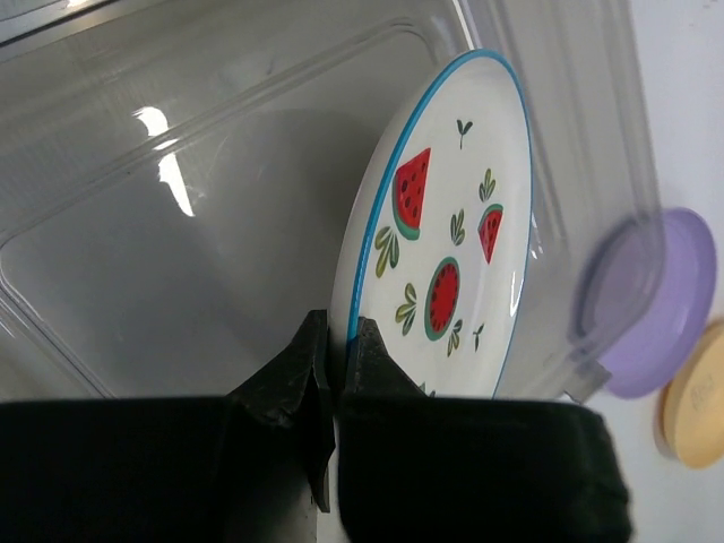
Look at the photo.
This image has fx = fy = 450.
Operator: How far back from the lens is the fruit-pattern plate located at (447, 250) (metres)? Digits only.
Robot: 0.206
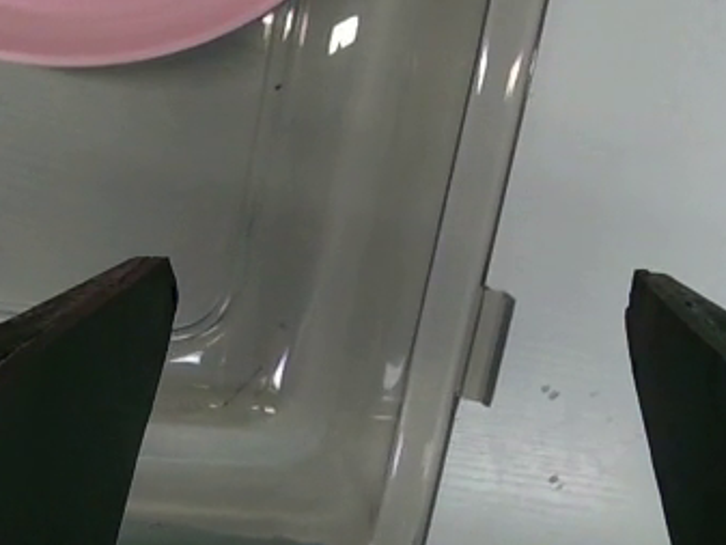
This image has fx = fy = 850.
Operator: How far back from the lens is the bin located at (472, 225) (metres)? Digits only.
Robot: 0.240
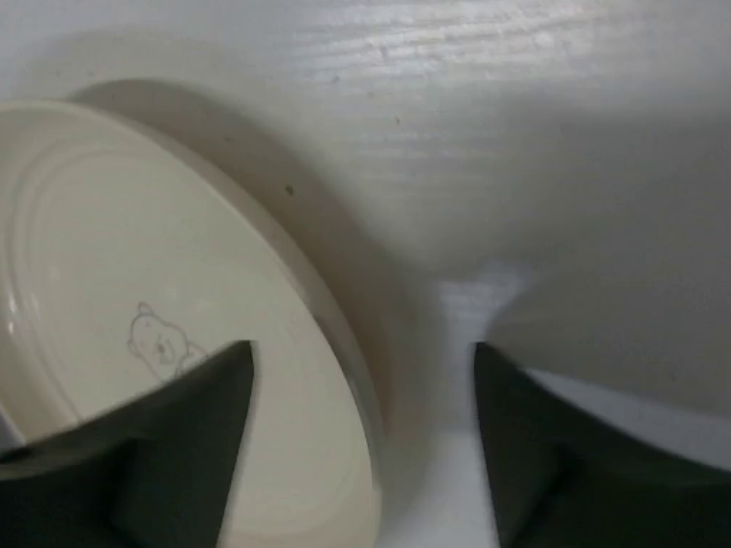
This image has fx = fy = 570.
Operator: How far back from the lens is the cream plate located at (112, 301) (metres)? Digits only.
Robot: 0.218
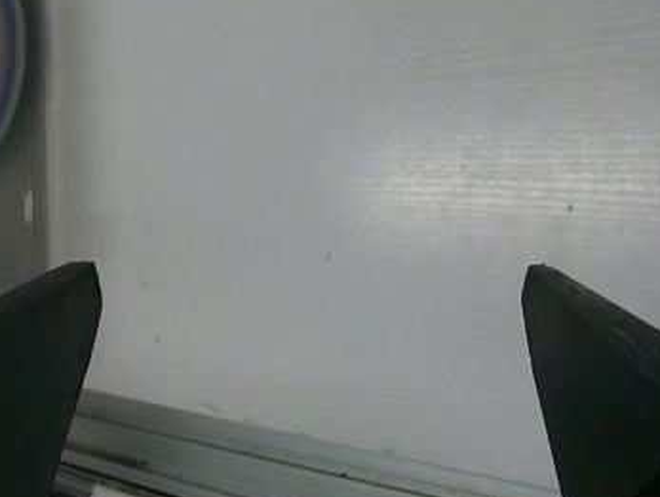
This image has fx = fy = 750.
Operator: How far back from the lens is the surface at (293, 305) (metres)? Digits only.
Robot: 0.455
